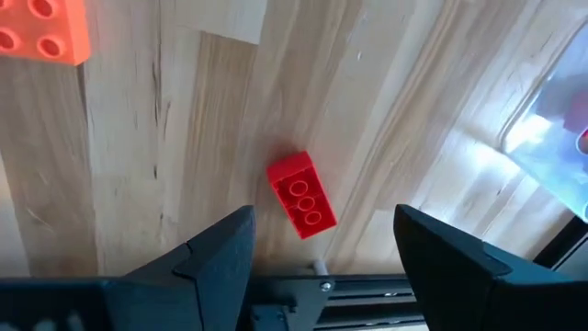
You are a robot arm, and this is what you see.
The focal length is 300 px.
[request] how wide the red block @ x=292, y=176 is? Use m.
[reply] 0.032
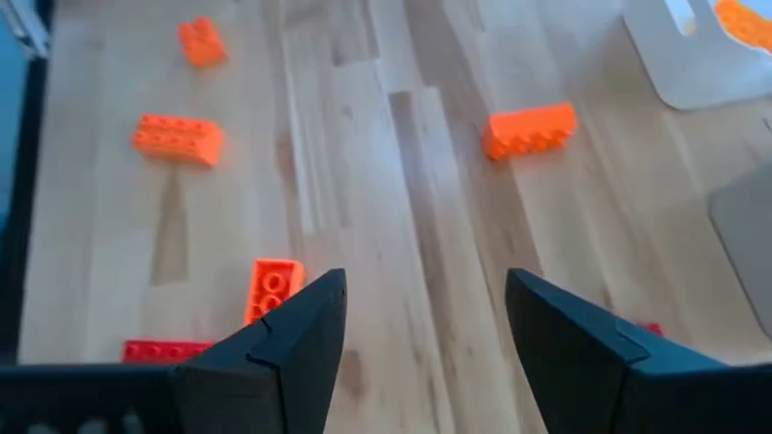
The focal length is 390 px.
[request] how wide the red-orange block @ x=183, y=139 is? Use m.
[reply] 0.036
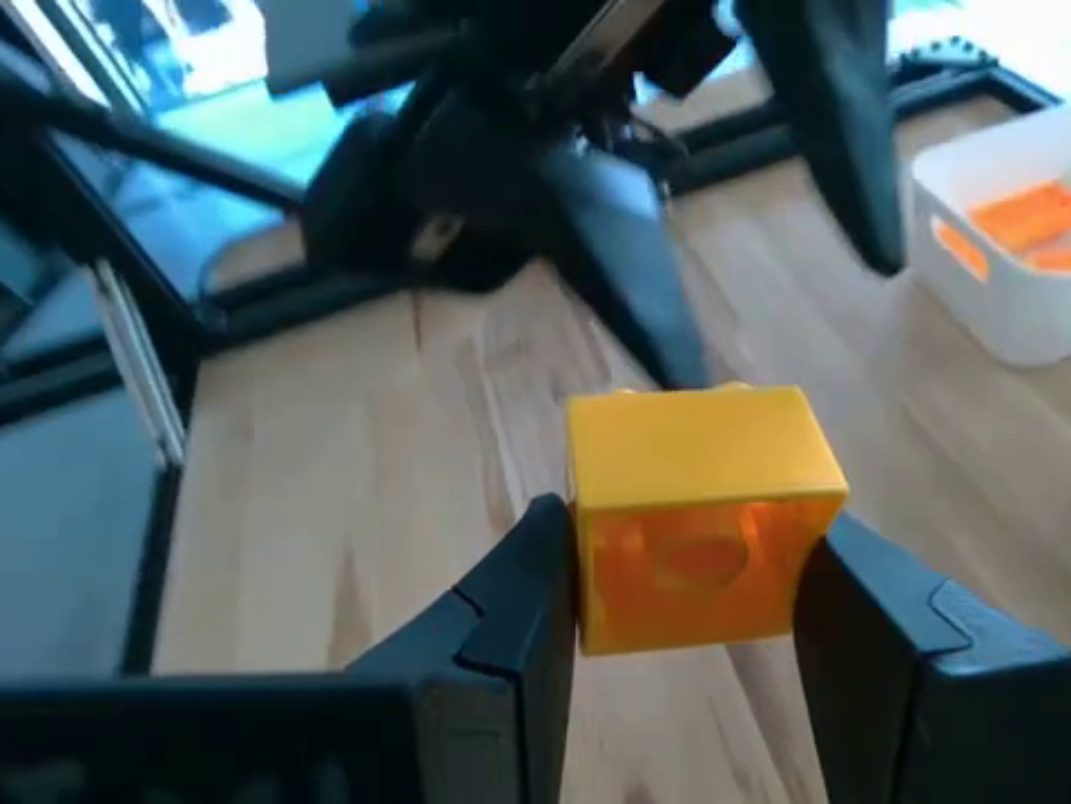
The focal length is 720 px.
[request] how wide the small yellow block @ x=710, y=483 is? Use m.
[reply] 0.032
